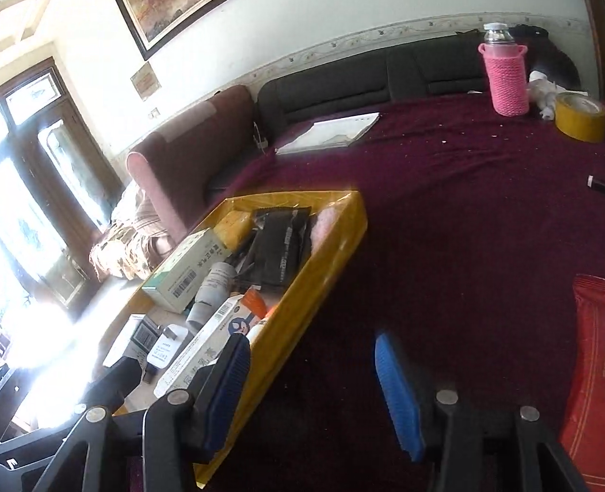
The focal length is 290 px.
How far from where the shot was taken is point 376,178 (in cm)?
40.1

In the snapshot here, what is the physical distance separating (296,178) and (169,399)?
46.4 cm

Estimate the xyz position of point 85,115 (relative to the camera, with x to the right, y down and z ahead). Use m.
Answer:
(-2.424, -1.507, 2.383)

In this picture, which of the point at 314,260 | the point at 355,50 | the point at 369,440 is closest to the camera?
the point at 369,440

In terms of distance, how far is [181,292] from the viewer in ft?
0.999

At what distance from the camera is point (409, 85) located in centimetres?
122.4

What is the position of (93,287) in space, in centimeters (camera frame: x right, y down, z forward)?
(-216.8, 37.8, 246.4)

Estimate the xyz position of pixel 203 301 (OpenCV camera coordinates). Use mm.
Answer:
(-101, 55, 282)

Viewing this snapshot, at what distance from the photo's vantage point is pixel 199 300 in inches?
11.14

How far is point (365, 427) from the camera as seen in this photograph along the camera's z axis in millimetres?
162

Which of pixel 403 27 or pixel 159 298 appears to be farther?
pixel 403 27

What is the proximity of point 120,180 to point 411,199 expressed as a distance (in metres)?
3.448

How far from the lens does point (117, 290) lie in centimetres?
221.6

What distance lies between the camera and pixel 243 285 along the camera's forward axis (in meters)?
0.290

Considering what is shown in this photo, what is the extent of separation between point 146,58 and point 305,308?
2.600 m

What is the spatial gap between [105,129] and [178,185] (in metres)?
2.159

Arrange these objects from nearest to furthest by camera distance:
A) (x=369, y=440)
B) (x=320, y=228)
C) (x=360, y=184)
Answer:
1. (x=369, y=440)
2. (x=320, y=228)
3. (x=360, y=184)

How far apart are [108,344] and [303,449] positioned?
26.6 centimetres

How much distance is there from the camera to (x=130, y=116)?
89.99 inches

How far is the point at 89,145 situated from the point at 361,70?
290.4 cm

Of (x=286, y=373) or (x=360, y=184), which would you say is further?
(x=360, y=184)

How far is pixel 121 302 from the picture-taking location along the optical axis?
203.0 cm

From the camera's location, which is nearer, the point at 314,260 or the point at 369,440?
the point at 369,440
